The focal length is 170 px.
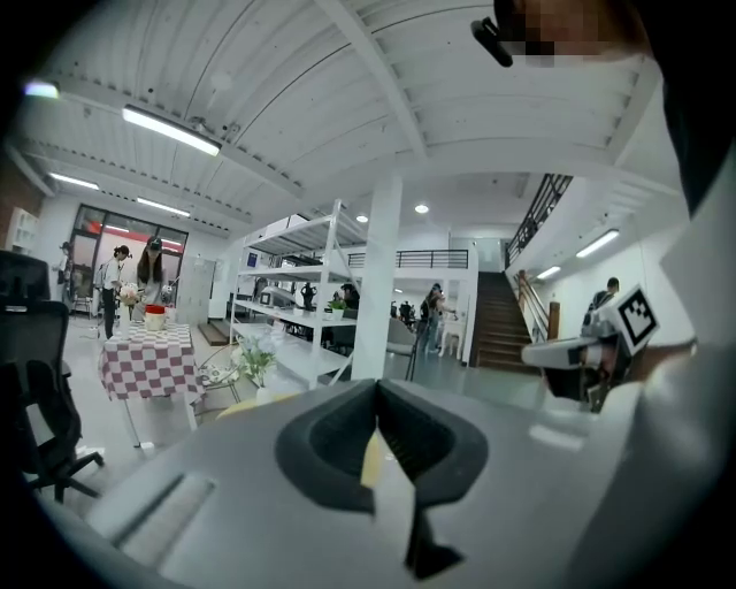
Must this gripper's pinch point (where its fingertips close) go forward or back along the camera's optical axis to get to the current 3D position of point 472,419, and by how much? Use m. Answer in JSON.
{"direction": "back", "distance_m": 0.057}

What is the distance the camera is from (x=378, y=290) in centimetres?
155.9

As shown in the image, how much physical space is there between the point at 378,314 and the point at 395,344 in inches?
19.88

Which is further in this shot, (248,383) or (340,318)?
(248,383)

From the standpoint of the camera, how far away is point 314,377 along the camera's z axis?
1.194 m

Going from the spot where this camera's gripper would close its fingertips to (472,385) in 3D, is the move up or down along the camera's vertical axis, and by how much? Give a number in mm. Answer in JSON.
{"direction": "down", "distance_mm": 1176}

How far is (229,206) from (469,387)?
5.382 metres

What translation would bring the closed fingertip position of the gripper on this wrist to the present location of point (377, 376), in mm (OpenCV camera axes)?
(46, 742, 1440)

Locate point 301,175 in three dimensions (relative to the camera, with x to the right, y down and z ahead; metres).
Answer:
(-1.001, -1.685, 2.095)

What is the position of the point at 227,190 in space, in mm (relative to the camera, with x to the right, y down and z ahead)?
(-2592, -1844, 2288)

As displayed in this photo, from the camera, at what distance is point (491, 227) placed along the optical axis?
20.062 ft

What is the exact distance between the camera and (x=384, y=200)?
1626 mm

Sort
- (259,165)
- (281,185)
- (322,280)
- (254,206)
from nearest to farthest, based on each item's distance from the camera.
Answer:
(322,280)
(259,165)
(281,185)
(254,206)

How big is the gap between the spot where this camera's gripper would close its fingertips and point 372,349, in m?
1.477

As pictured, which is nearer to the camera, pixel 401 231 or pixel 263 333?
pixel 263 333

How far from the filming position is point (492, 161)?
3.930ft

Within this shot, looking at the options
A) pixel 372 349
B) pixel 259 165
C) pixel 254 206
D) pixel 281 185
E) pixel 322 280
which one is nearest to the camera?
pixel 322 280

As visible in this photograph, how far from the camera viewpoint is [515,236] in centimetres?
463.3

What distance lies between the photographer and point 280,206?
2833 mm

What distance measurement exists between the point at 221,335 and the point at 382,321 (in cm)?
379.3

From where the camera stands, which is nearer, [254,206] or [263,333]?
[263,333]

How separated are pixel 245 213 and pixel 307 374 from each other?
3891 mm

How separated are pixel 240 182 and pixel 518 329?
238.89 inches

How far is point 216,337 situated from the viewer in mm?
2877

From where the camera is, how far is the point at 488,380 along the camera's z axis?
2112 mm

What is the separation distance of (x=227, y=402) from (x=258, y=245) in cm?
201.1

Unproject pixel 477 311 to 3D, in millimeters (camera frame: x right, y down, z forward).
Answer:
(1826, 311, 2717)
